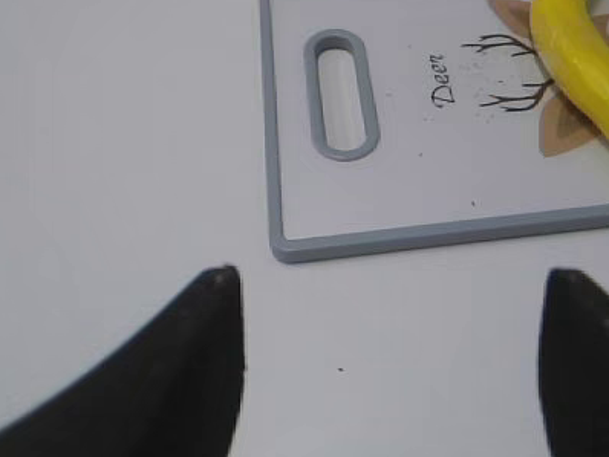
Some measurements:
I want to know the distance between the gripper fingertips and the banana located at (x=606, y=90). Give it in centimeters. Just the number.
33.3

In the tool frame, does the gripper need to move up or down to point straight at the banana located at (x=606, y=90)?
down

